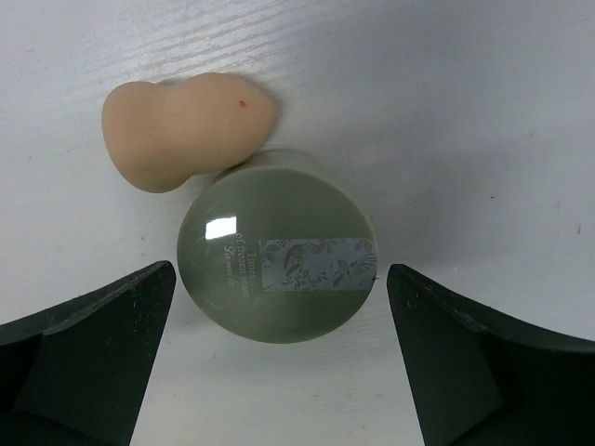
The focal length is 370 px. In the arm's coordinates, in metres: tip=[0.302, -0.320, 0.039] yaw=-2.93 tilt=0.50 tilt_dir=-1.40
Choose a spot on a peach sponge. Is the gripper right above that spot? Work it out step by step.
Peach sponge: at (186, 129)
Going straight down, the gripper lands at: (280, 269)
Offset right in the picture ~ -0.028 m
Offset up in the picture ~ 0.058 m
Picture right, in the arm's axes = (cos(yaw), sin(yaw)) = (cos(-2.93), sin(-2.93)) = (-0.978, -0.210)
Picture up, in the arm's axes = (-sin(yaw), cos(yaw)) = (0.210, -0.978)
Move = offset right * picture right + offset up * picture up = -0.028 * (-0.978, -0.210) + 0.058 * (0.210, -0.978) = (0.040, -0.051) m
New position = tip + move = (0.302, -0.320) + (0.040, -0.051) = (0.342, -0.371) m
Length of the move = sqrt(0.040**2 + (-0.051)**2) = 0.065 m
Lined up (within 0.02 m)? 0.065 >= 0.02, so no
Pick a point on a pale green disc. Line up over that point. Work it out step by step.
Pale green disc: at (277, 223)
Going straight down, the gripper lands at: (280, 269)
Offset right in the picture ~ -0.001 m
Offset up in the picture ~ 0.026 m
Picture right, in the arm's axes = (cos(yaw), sin(yaw)) = (cos(-2.93), sin(-2.93)) = (-0.978, -0.210)
Picture up, in the arm's axes = (-sin(yaw), cos(yaw)) = (0.210, -0.978)
Move = offset right * picture right + offset up * picture up = -0.001 * (-0.978, -0.210) + 0.026 * (0.210, -0.978) = (0.006, -0.025) m
New position = tip + move = (0.302, -0.320) + (0.006, -0.025) = (0.308, -0.345) m
Length of the move = sqrt(0.006**2 + (-0.025)**2) = 0.026 m
Lined up to begin with (within 0.02 m)? 0.026 >= 0.02, so no
